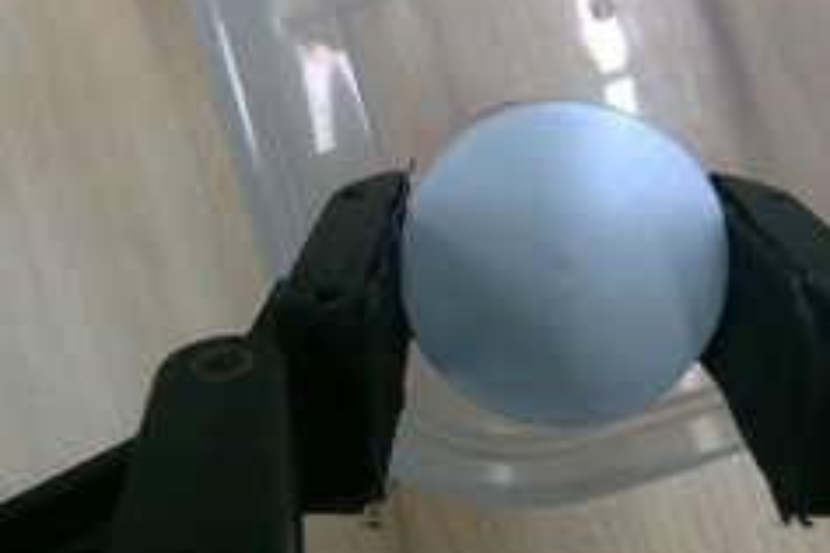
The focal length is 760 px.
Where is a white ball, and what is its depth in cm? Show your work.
Pixel: (565, 232)
Edges: (404, 264), (726, 264)
Apparent size = 726 − 404 = 322 px
Physical size ≈ 3.8 cm
Distance from the camera = focal length × physical size ÷ apparent size = 760 × 3.8 ÷ 322 = 9.0 cm
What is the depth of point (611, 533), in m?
0.21
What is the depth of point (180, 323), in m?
0.21
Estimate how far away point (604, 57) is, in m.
0.20
